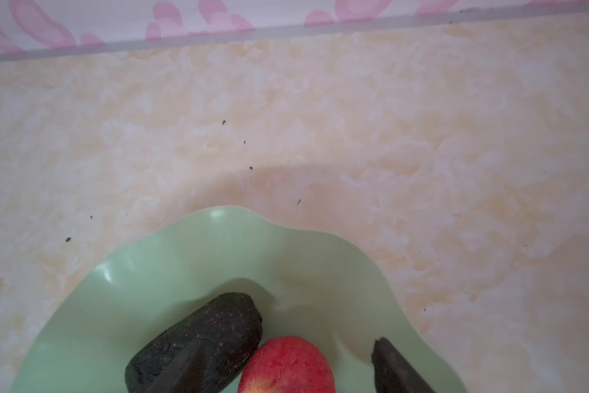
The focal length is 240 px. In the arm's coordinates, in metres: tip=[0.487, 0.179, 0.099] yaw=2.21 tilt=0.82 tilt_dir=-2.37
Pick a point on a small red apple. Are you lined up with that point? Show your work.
Small red apple: pixel (287, 380)
Going straight down, the gripper lands at: (295, 337)
Offset right in the picture ≈ -0.003 m
Offset up in the picture ≈ -0.018 m
Picture right, in the arm's axes = (cos(yaw), sin(yaw)) = (cos(2.21), sin(2.21)) = (-0.597, 0.803)
Picture up, in the arm's axes = (-sin(yaw), cos(yaw)) = (-0.803, -0.597)
Move = offset right · picture right + offset up · picture up = -0.003 · (-0.597, 0.803) + (-0.018) · (-0.803, -0.597) = (0.016, 0.008) m
New position = tip + move = (0.487, 0.179) + (0.016, 0.008) = (0.503, 0.187) m
Distance to move = √(0.016² + 0.008²) = 0.018 m
Lined up (within 0.02 m)? 0.018 < 0.02, so yes
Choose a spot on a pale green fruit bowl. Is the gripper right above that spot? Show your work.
Pale green fruit bowl: pixel (161, 291)
Going straight down, the gripper lands at: (295, 337)
Offset right in the picture ≈ -0.080 m
Offset up in the picture ≈ 0.025 m
Picture right, in the arm's axes = (cos(yaw), sin(yaw)) = (cos(2.21), sin(2.21)) = (-0.597, 0.803)
Picture up, in the arm's axes = (-sin(yaw), cos(yaw)) = (-0.803, -0.597)
Move = offset right · picture right + offset up · picture up = -0.080 · (-0.597, 0.803) + 0.025 · (-0.803, -0.597) = (0.028, -0.079) m
New position = tip + move = (0.487, 0.179) + (0.028, -0.079) = (0.515, 0.100) m
Distance to move = √(0.028² + (-0.079)²) = 0.084 m
Lined up (within 0.02 m)? 0.084 ≥ 0.02, so no
